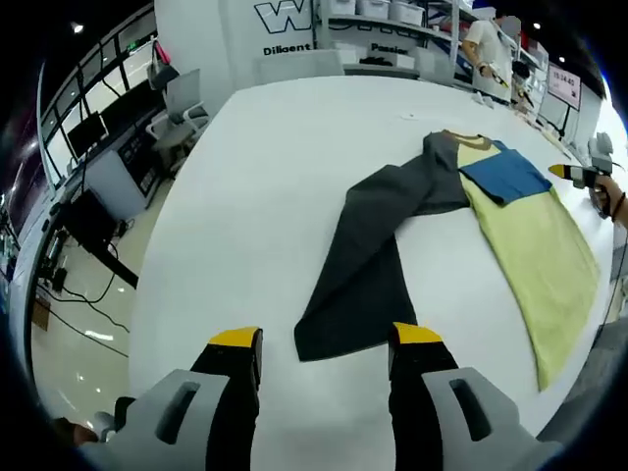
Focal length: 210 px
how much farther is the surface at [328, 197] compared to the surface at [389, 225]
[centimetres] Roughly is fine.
4cm.
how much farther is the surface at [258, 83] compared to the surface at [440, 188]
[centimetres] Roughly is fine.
55cm.
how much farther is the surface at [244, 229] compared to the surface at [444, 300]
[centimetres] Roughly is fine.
6cm.
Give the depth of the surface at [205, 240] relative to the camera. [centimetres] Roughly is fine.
20cm.
